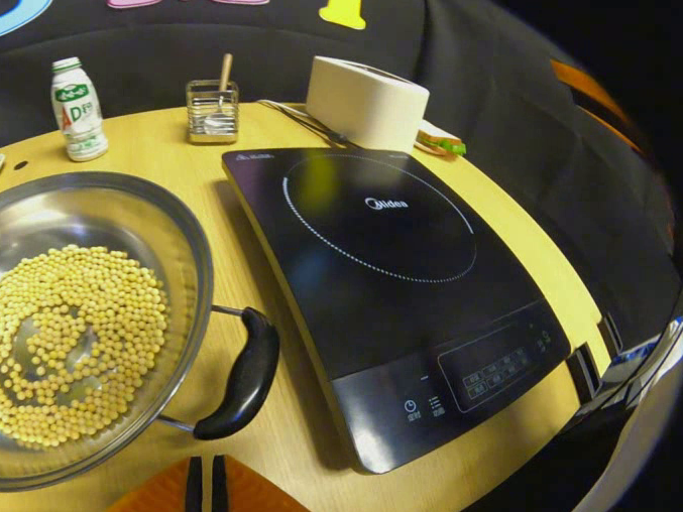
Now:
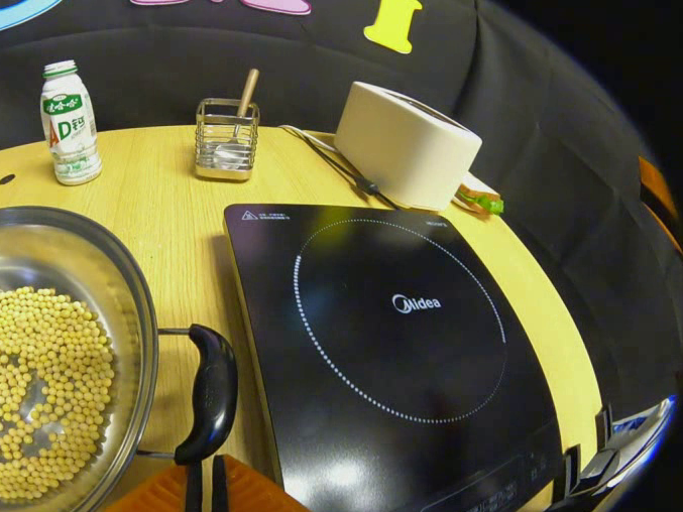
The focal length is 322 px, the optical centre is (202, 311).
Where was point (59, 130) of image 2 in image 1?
[71, 114]
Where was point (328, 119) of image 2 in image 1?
[297, 92]
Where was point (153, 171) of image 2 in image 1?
[153, 144]
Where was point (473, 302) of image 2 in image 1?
[437, 205]
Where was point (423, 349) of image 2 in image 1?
[397, 232]
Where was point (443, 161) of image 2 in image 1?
[399, 111]
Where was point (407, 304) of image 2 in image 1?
[378, 204]
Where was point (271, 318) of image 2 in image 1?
[273, 216]
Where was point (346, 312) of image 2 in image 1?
[330, 210]
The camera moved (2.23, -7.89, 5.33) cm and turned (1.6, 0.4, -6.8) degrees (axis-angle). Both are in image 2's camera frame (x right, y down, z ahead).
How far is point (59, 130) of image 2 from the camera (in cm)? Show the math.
Same point in image 1: (71, 114)
Lens distortion: too large to triangulate
Depth ≈ 30.4 cm
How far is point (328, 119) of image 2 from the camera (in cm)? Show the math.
Same point in image 1: (297, 92)
Lens distortion: too large to triangulate
Depth ≈ 48.4 cm
